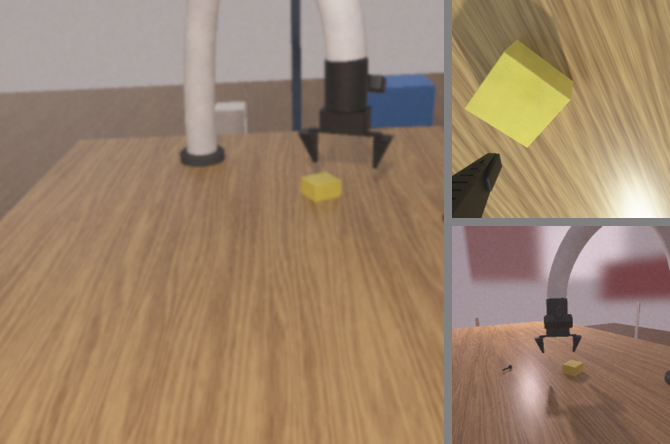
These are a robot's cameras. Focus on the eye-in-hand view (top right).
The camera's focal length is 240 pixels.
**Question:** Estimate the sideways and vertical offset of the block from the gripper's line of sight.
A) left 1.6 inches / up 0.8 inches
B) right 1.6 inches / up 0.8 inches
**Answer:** A

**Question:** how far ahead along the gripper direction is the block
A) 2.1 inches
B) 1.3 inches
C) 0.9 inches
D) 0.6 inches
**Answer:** B

